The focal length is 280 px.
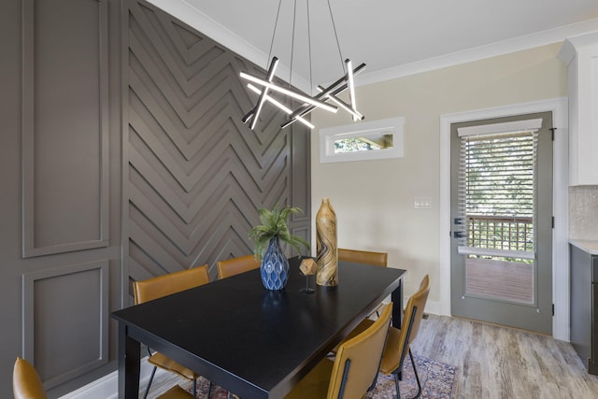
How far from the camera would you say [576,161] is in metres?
2.39

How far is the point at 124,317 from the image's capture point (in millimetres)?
1255

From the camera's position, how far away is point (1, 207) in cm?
143

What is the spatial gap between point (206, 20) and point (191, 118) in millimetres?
890

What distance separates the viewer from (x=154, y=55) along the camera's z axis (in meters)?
2.10

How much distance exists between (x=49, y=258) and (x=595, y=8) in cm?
439

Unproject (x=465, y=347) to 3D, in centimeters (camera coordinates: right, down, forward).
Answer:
(149, 132, 249)

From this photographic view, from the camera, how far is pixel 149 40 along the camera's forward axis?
2.07 m

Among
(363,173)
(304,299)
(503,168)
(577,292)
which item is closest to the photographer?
(304,299)

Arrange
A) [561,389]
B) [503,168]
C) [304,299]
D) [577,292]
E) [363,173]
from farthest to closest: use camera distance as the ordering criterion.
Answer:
[363,173] → [503,168] → [577,292] → [561,389] → [304,299]

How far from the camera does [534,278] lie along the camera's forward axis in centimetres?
275

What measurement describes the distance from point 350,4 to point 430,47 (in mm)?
1145

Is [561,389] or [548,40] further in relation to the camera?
[548,40]

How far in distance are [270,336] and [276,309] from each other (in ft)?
0.89

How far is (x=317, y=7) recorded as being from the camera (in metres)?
2.31

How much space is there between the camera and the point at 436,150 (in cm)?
317

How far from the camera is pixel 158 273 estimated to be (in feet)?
7.01

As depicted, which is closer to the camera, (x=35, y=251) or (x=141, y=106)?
(x=35, y=251)

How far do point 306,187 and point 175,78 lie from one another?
2.23 meters

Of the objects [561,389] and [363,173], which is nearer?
[561,389]

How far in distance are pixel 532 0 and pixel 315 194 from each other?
2.87m

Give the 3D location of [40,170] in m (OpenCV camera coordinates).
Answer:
(-1.44, -0.16, 1.55)

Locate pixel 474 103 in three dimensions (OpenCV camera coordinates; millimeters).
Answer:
(1880, -1033, 2990)
